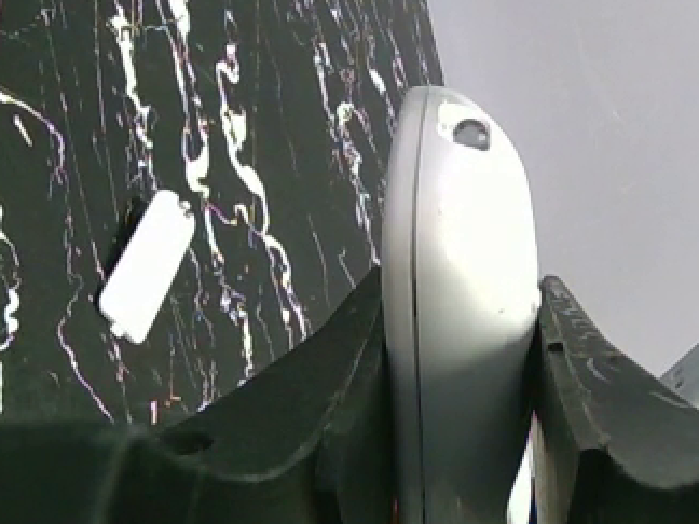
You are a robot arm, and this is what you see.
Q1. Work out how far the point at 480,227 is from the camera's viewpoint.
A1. Depth: 10cm.

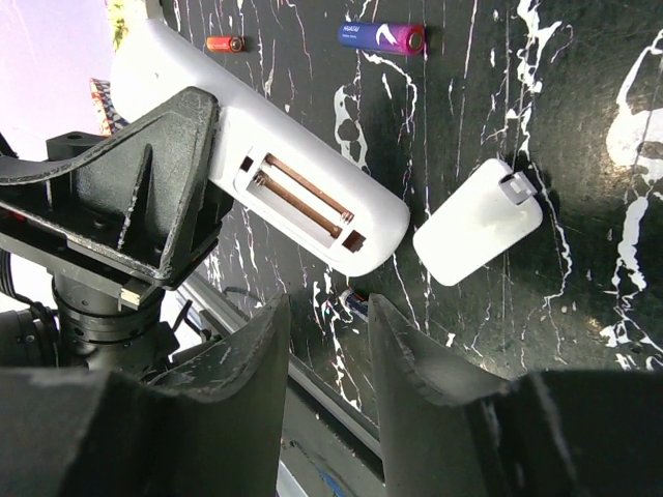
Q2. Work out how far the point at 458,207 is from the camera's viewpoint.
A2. Depth: 15cm.

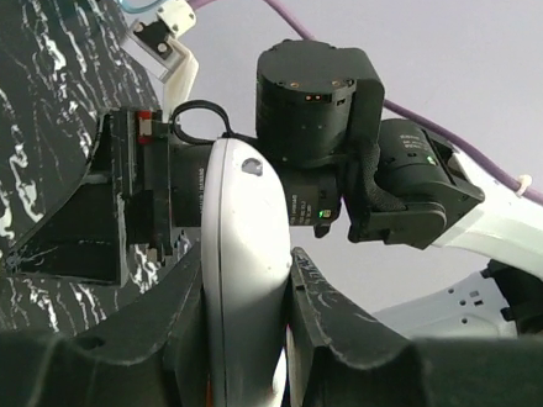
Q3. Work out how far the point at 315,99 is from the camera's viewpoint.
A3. Depth: 25cm.

